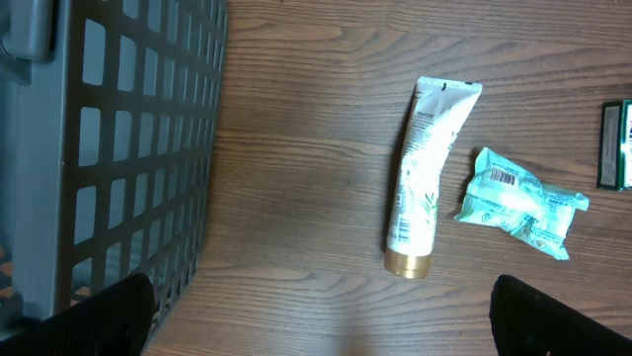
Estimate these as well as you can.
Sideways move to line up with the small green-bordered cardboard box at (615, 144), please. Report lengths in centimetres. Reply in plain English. The horizontal offset in the image from the tool tip to the small green-bordered cardboard box at (615, 144) is 31.5 centimetres to the right.
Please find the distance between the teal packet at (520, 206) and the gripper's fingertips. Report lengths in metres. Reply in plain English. The distance from the fingertips to the teal packet at (520, 206) is 0.306 metres.
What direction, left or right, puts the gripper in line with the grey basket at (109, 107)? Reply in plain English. The grey basket at (109, 107) is positioned to the gripper's left.
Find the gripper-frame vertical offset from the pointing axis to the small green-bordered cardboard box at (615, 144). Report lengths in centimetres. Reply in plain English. The up/down offset of the small green-bordered cardboard box at (615, 144) from the tool axis, in gripper coordinates, is 4.3 centimetres down.
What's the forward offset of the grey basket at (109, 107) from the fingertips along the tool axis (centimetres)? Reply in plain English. The remaining forward travel before the fingers are even with the grey basket at (109, 107) is 7.9 centimetres.
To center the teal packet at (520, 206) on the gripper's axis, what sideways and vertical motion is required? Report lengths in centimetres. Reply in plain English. In gripper coordinates, pointing the fingers straight at the teal packet at (520, 206) calls for a shift of 20.6 centimetres to the right and 9.4 centimetres down.
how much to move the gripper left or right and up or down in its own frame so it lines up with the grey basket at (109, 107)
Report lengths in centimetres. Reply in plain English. The in-plane displacement from the gripper axis to the grey basket at (109, 107) amounts to 9.8 centimetres to the left and 3.6 centimetres up.
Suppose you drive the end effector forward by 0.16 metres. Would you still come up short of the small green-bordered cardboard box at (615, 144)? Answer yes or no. yes
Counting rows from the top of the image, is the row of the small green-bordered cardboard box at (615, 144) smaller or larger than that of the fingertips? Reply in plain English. The row number is smaller for the small green-bordered cardboard box at (615, 144).
